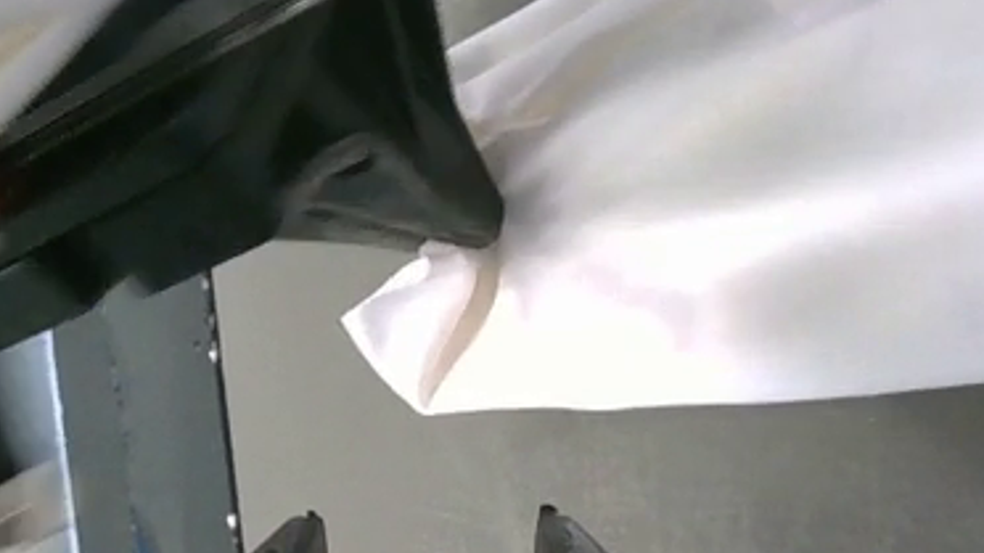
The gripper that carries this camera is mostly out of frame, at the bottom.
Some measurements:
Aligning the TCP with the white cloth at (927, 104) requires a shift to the right.
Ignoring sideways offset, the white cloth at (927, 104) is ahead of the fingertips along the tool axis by 0.059 metres.
